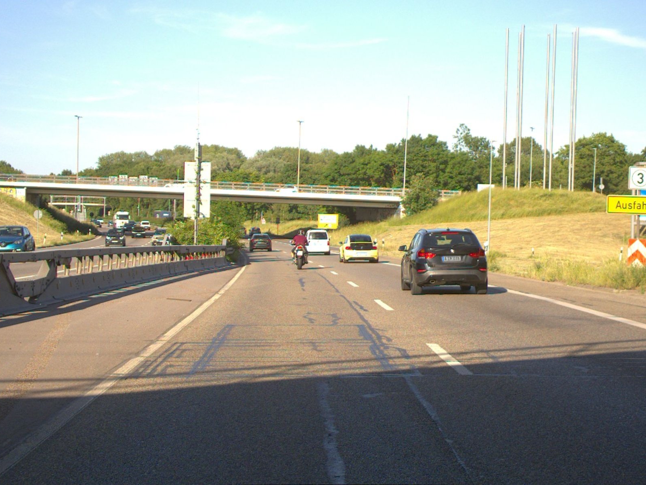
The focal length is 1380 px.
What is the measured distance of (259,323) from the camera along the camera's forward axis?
22387 mm

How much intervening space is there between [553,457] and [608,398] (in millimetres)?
3331

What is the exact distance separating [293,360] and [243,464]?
6946 millimetres

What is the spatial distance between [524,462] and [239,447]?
1995 millimetres

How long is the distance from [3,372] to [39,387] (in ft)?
3.74

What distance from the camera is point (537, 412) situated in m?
11.5

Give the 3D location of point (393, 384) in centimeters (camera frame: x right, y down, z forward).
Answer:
(69, 137, 1344)

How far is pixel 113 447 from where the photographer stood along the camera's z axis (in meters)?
9.61

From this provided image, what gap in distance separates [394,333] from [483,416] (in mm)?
8894

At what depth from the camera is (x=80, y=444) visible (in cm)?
979

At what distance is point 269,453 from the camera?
938cm

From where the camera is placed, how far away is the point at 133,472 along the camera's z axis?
8.61 metres

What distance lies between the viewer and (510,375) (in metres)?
14.4

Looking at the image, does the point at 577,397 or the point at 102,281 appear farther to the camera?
the point at 102,281

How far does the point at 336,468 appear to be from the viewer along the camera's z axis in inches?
345

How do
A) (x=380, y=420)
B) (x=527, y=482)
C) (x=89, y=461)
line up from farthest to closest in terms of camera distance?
1. (x=380, y=420)
2. (x=89, y=461)
3. (x=527, y=482)

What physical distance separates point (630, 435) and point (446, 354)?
6445mm

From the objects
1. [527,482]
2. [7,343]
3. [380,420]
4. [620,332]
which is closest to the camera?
[527,482]

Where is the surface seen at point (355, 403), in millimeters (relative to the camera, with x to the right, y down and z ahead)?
(284, 1386, 11985)

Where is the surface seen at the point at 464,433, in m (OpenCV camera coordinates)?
(1.05, 1.41, 10.25)

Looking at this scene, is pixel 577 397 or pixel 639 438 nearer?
pixel 639 438

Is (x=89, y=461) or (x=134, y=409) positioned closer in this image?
(x=89, y=461)

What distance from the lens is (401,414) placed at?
1123 centimetres
